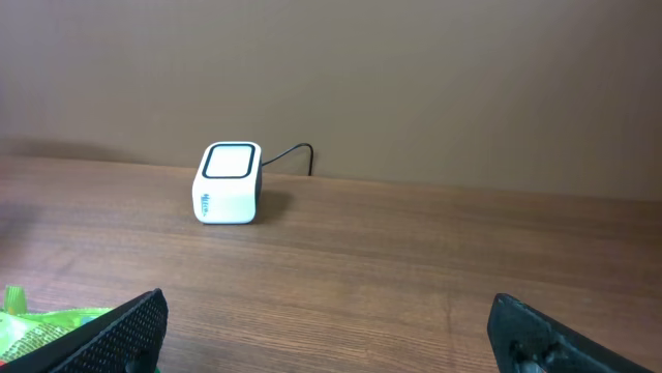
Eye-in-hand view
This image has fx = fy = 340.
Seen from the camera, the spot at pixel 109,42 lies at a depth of 23.8 in.
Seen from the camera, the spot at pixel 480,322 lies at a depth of 13.0 in.
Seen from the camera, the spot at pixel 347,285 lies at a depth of 14.9 in.
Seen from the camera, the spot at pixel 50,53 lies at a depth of 24.9 in.
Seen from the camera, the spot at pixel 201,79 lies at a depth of 23.9 in.
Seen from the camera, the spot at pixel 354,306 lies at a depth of 13.8 in.
